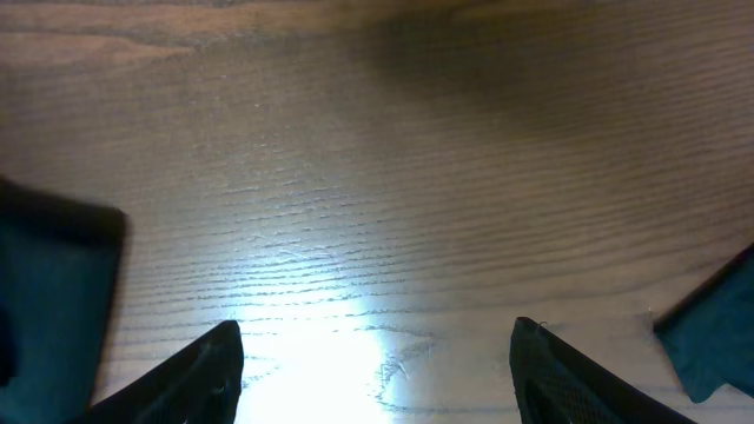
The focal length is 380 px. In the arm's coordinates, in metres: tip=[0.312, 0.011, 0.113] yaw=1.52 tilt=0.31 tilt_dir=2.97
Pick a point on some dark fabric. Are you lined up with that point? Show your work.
Dark fabric: pixel (705, 331)
Going straight down, the gripper lands at: (365, 245)
Offset right in the image ≈ 0.204 m
Offset up in the image ≈ -0.053 m
Image right, in the arm's axes = (cos(yaw), sin(yaw)) = (cos(1.52), sin(1.52)) = (0.051, 0.999)
Image up, in the arm's axes = (-sin(yaw), cos(yaw)) = (-0.999, 0.051)
Move = offset right × image right + offset up × image up = 0.204 × (0.051, 0.999) + (-0.053) × (-0.999, 0.051) = (0.063, 0.201) m
New position = tip + move = (0.312, 0.011) + (0.063, 0.201) = (0.375, 0.212) m
Length of the move = √(0.063² + 0.201²) = 0.211 m
Lined up (within 0.02 m)? 0.211 ≥ 0.02, so no
